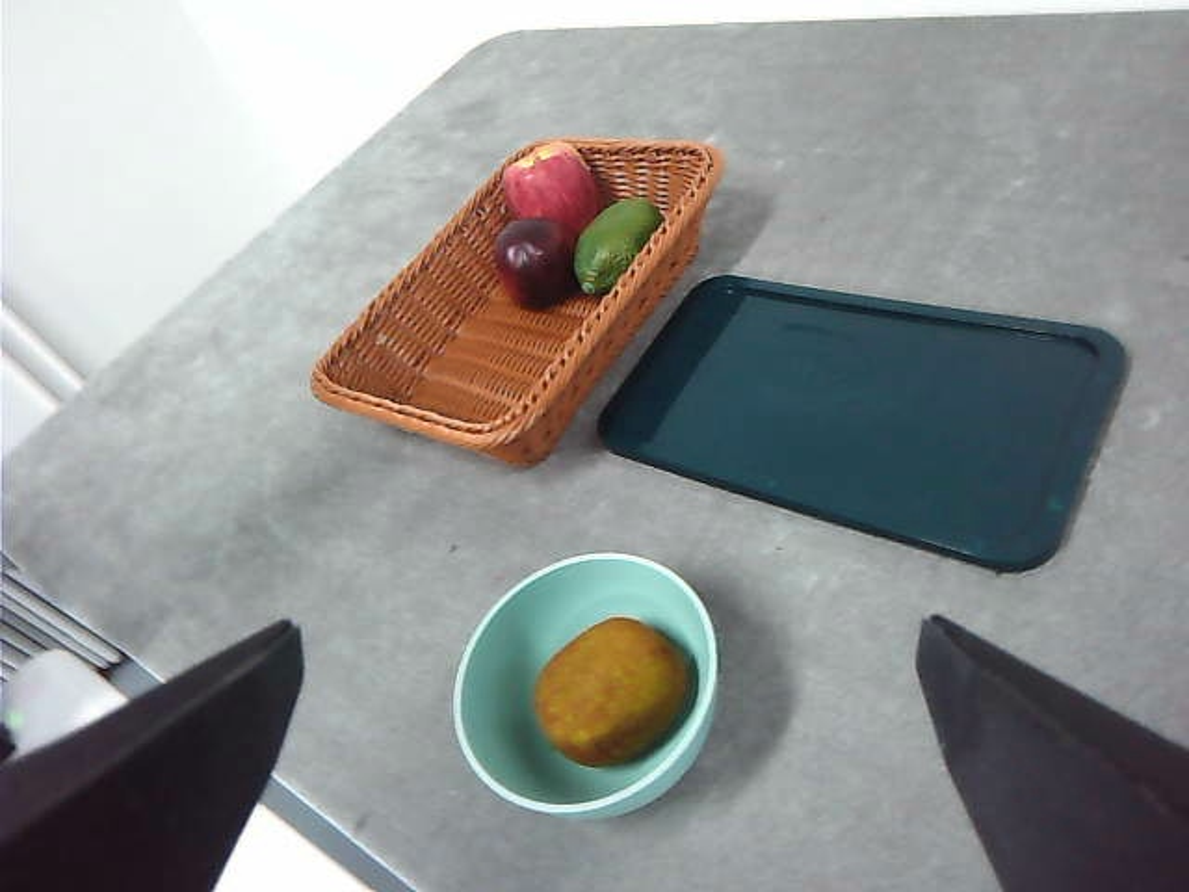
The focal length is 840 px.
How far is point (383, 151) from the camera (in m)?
0.91
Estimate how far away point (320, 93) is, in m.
1.34
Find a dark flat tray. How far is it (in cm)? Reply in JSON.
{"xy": [872, 411], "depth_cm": 47.5}
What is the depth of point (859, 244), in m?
0.58
